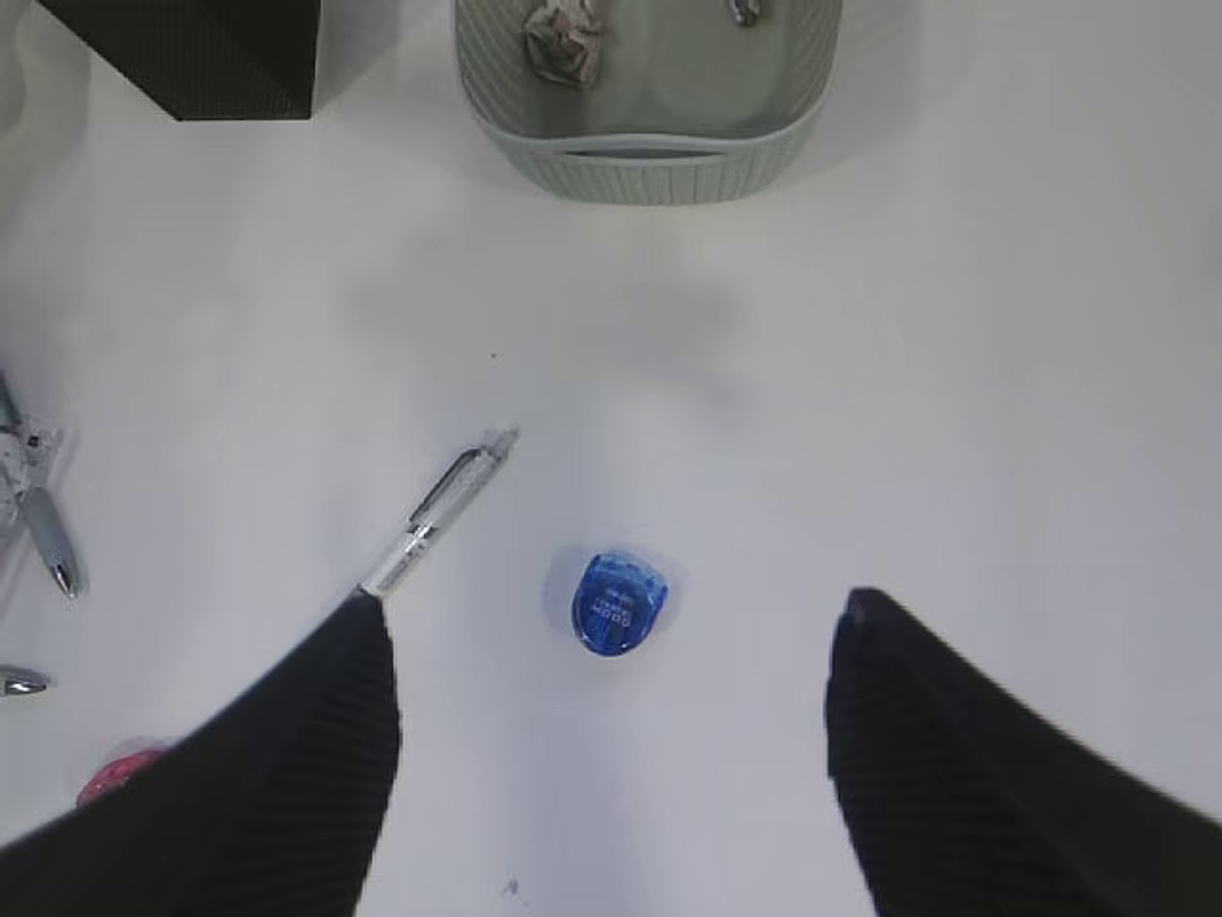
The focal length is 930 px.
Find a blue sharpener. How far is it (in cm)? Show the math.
Location: (621, 604)
Endpoints: (592, 652), (639, 558)
Apparent size = sqrt((639 - 592)^2 + (652 - 558)^2) = 105 px
Actual size: about 4.5 cm
Depth = focal length * actual size / apparent size = 930 * 4.5 / 105 = 39.9 cm
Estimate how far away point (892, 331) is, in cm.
42.5
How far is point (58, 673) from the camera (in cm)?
44.0
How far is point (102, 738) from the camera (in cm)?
43.3
